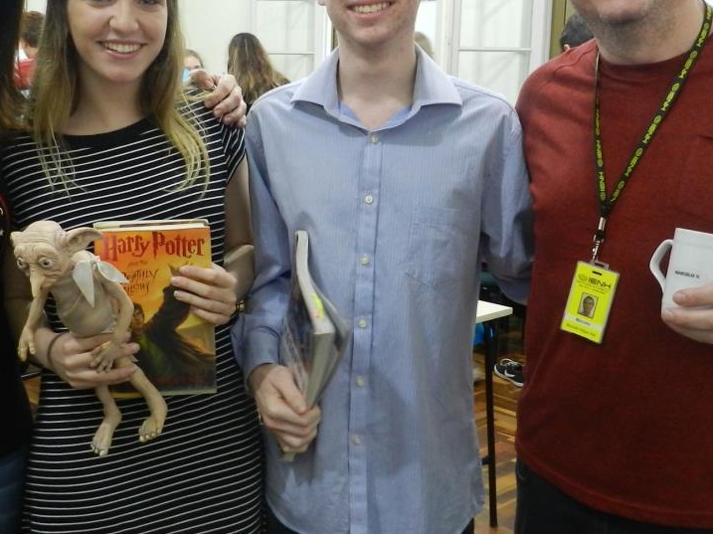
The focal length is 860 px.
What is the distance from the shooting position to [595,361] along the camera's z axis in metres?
1.36

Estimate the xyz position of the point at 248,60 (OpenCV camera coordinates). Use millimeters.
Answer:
(-674, -1283, 5232)

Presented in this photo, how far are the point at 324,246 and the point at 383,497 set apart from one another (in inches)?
16.8

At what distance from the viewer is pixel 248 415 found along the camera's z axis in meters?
1.54

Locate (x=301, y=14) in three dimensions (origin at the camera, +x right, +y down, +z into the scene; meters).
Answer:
(-0.50, -2.28, 7.63)

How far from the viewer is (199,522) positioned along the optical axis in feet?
4.87

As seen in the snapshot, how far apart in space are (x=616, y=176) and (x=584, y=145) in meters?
0.08

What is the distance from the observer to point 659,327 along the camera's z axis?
130 cm

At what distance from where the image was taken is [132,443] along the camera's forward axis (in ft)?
4.65

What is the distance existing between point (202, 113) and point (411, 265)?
18.8 inches

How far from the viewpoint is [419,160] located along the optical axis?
1.44 meters

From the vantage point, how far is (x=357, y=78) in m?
1.48

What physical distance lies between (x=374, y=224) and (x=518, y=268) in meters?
0.28

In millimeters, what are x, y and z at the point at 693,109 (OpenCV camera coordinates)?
(488, -231, 1301)

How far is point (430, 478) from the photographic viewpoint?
57.6 inches

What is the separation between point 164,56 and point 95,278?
478 millimetres

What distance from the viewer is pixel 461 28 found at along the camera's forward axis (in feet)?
20.7

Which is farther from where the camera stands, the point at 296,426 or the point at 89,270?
the point at 296,426

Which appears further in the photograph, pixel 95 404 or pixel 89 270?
pixel 95 404

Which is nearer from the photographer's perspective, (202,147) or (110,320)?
(110,320)

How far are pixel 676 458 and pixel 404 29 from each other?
0.78m
